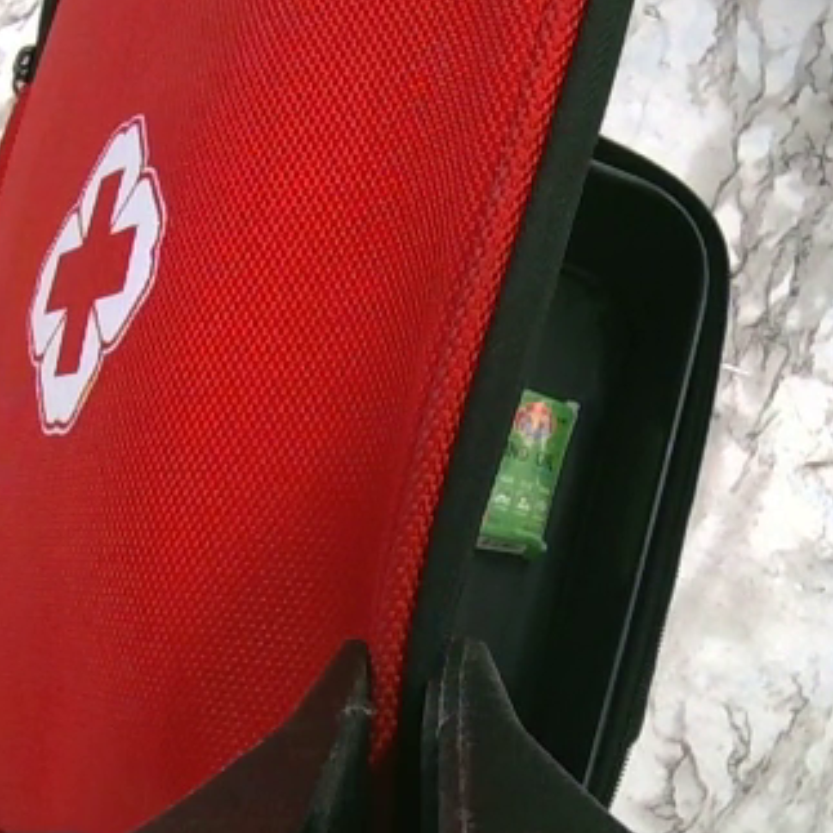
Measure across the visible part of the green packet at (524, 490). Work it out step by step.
Actual size ≈ 5.8 cm
Endpoints: (509, 554), (546, 398)
Size in the image = √((546 - 509)² + (554 - 398)²) = 160 px
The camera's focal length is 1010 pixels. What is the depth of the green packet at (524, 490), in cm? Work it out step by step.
Distance from the camera = focal length · actual size / size in the image = 1010 · 5.8 / 160 = 36.6 cm
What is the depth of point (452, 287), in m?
0.141
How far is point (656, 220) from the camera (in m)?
0.353
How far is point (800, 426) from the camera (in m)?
0.429
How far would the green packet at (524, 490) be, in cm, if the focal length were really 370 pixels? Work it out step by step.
Distance from the camera = focal length · actual size / size in the image = 370 · 5.8 / 160 = 13.4 cm
